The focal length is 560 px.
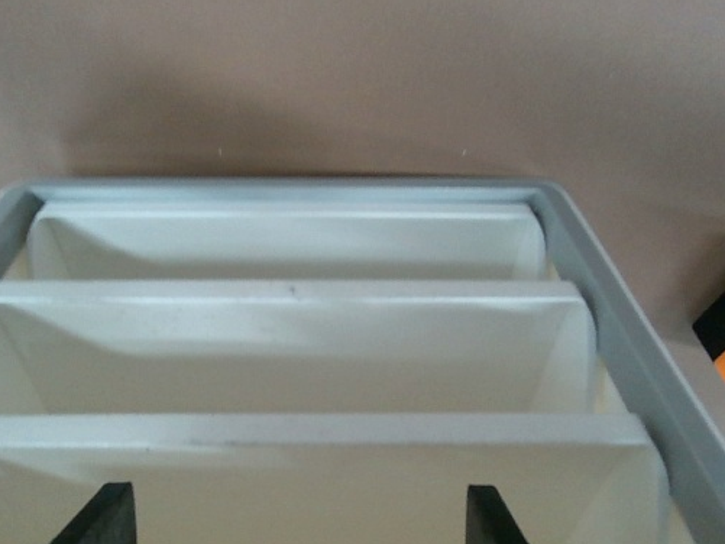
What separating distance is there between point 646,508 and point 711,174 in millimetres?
197

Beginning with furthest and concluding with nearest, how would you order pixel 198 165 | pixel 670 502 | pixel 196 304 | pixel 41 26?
1. pixel 198 165
2. pixel 41 26
3. pixel 196 304
4. pixel 670 502

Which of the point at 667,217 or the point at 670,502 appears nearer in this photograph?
the point at 670,502

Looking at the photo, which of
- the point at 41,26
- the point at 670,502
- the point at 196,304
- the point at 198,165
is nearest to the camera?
the point at 670,502

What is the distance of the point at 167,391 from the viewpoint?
0.26 metres

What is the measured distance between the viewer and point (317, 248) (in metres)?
0.29

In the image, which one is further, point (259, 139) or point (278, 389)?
point (259, 139)

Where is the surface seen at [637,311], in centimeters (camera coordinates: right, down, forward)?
(10.7, 1.6, 22.1)

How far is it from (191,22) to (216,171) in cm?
7.4

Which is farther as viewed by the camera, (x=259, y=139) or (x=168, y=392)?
(x=259, y=139)

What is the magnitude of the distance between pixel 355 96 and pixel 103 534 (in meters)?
0.22

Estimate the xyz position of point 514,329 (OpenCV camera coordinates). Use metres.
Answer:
(0.065, 0.025, 0.242)

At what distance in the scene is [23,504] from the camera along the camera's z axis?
0.625 ft

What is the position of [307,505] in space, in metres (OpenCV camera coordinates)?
(-0.020, 0.083, 0.194)

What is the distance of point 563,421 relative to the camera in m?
0.19

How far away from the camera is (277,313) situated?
0.765 ft

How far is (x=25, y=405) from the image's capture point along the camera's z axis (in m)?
0.24

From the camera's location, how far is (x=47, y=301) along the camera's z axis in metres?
0.23

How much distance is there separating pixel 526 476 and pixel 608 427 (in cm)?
3.2

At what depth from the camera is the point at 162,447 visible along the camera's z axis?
0.583ft

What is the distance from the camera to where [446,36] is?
25.8 centimetres

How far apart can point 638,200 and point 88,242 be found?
293 mm

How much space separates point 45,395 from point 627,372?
0.829 feet
